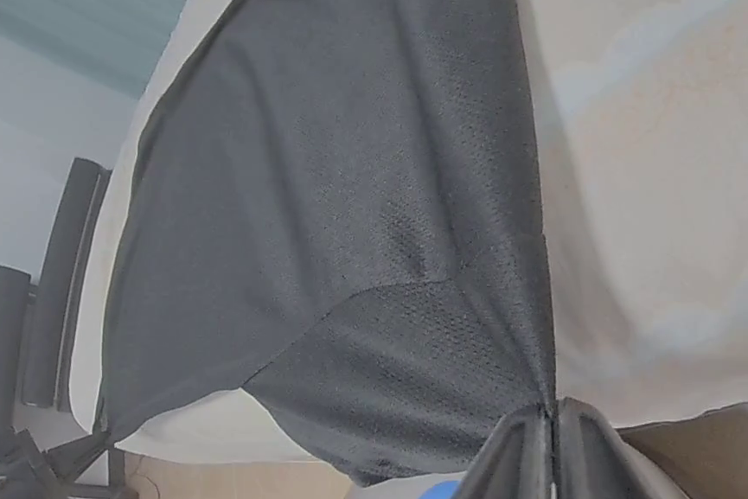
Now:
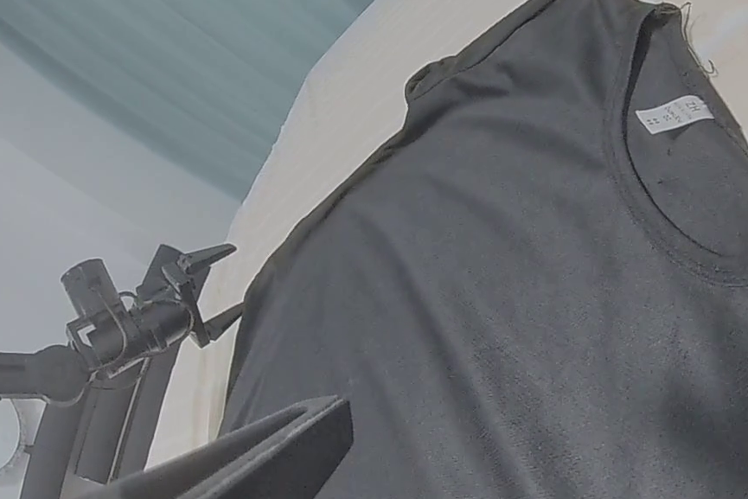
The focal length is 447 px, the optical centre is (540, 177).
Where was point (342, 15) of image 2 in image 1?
out of view
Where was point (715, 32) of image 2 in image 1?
out of view
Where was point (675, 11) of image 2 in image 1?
out of view
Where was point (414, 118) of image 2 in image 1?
out of view
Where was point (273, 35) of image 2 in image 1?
out of view
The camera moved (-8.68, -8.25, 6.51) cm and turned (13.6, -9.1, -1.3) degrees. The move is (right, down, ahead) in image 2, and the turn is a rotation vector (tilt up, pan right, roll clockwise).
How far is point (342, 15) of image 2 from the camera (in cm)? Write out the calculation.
In image 1: out of view, so can't triangulate
Estimated depth ~ 170.0 cm
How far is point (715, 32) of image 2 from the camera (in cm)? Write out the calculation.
In image 1: out of view, so can't triangulate
Estimated depth ~ 23.3 cm
